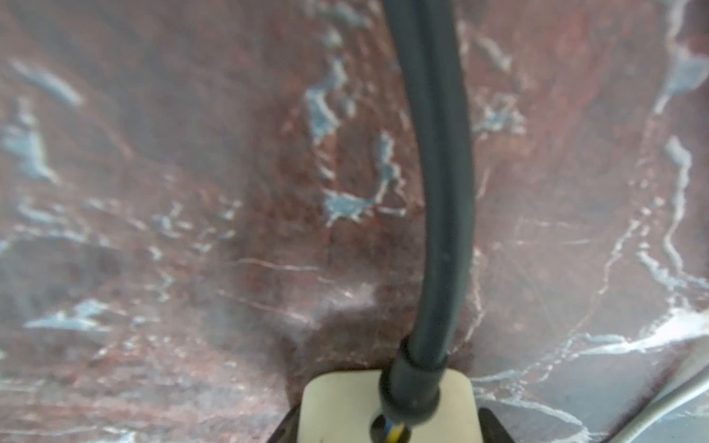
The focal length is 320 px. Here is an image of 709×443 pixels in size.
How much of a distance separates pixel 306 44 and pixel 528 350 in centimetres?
8.6

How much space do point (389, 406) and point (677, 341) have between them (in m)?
0.09

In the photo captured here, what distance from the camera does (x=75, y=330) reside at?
72mm

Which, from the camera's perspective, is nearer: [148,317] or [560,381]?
[148,317]

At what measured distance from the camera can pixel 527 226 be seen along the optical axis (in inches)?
2.35

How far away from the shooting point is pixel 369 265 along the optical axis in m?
0.06

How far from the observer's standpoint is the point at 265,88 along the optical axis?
0.05 metres

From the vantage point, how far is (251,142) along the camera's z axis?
51mm

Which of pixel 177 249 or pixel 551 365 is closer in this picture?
pixel 177 249

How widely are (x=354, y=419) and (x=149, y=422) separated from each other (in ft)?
0.20

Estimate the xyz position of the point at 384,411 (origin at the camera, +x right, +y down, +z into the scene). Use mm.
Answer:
(7, 41, 71)

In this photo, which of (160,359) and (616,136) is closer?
(616,136)

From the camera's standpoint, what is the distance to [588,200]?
5.7cm

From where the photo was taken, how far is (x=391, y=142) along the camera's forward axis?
0.05 metres

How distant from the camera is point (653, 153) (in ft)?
0.17

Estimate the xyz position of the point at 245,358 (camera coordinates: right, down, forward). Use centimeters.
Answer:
(-2.6, 3.1, 7.9)

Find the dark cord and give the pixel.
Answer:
[437,177]

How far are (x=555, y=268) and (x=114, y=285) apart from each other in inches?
3.52
